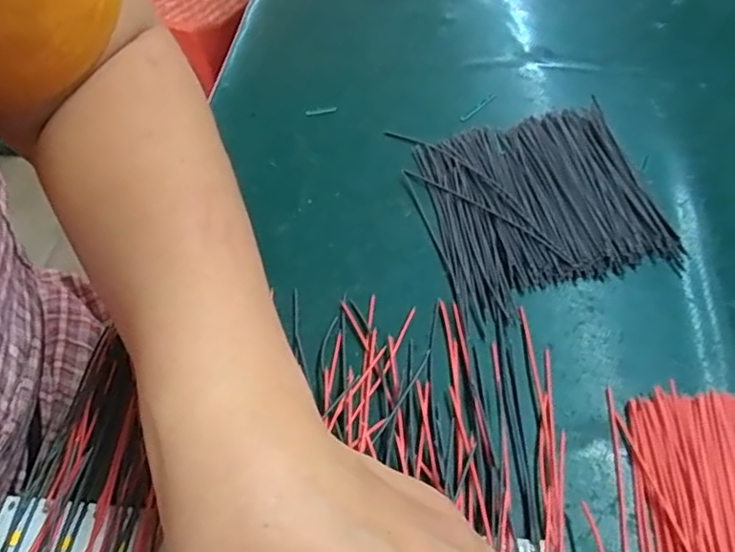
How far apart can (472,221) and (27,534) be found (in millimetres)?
250

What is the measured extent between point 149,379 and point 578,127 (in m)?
0.317

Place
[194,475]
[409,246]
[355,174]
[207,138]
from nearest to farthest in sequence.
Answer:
[194,475] < [207,138] < [409,246] < [355,174]

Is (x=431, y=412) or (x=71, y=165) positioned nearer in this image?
(x=71, y=165)

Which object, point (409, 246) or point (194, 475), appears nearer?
point (194, 475)

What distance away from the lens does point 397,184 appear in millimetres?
363

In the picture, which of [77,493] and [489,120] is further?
[489,120]

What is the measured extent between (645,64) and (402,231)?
25.1 centimetres

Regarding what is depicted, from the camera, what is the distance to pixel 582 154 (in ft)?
1.216

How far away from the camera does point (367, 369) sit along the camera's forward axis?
0.908 feet

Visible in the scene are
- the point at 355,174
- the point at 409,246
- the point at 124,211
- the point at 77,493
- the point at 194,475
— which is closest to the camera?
the point at 194,475

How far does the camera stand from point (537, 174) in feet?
1.174

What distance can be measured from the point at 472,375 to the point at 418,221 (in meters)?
0.101

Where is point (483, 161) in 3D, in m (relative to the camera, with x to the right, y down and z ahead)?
(0.070, -0.069, 0.369)

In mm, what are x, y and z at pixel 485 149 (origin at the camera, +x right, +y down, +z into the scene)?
(72, -78, 376)

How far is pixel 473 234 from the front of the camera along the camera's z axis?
33.2 cm

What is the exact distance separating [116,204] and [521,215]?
212mm

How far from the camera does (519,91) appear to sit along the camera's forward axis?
418 mm

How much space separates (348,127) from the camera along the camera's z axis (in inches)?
15.92

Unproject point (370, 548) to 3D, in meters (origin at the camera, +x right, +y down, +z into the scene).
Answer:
(0.001, 0.069, 0.156)

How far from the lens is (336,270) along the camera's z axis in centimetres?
31.9

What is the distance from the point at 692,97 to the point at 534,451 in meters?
0.295

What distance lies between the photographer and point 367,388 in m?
0.270
